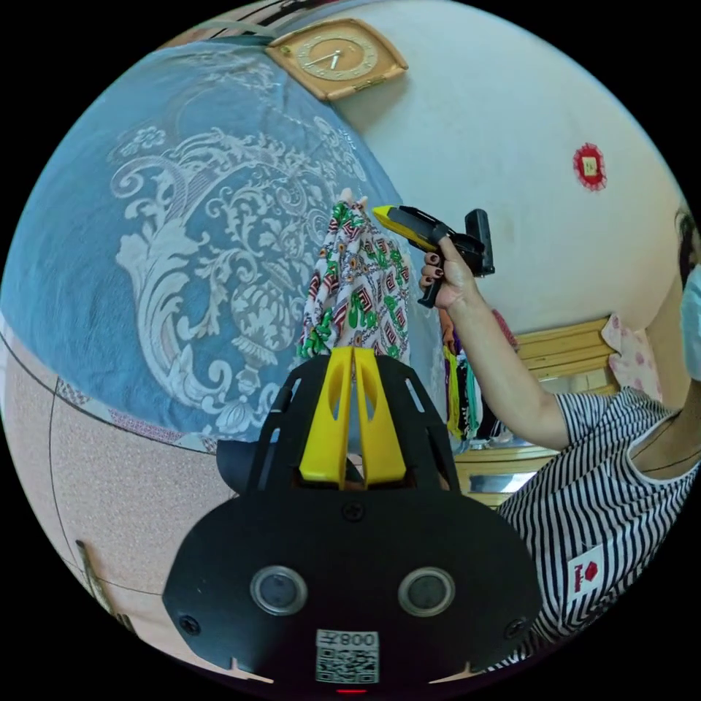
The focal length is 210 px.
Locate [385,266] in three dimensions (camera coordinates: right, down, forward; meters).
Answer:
(0.088, -0.237, 0.511)

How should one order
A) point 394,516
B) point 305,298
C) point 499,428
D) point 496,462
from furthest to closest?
point 496,462, point 499,428, point 305,298, point 394,516

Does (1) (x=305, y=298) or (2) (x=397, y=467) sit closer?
(2) (x=397, y=467)

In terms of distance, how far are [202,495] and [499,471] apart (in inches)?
94.51

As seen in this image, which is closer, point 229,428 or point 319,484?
point 319,484

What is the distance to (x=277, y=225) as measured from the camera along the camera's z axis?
24.8 centimetres

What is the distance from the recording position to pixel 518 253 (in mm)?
1073

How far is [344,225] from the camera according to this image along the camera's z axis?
1.168 ft

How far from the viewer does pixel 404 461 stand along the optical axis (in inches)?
2.57

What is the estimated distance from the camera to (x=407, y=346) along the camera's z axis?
0.547m

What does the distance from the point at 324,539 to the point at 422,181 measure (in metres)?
1.315

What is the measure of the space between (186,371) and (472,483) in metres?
2.446

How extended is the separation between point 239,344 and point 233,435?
4.02 inches

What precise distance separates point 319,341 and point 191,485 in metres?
0.797

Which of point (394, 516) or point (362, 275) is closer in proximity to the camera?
point (394, 516)

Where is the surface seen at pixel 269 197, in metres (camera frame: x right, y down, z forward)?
(-0.123, -0.235, 0.235)

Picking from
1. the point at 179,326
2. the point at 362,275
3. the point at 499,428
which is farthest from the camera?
the point at 499,428

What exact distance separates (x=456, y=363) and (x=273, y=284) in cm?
113.1

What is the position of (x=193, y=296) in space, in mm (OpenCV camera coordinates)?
(-145, -55, 149)

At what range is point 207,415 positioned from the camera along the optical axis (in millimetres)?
160

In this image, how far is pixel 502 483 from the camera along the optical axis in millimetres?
1499

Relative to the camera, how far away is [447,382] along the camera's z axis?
1.055m

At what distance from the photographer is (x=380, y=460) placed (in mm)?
66
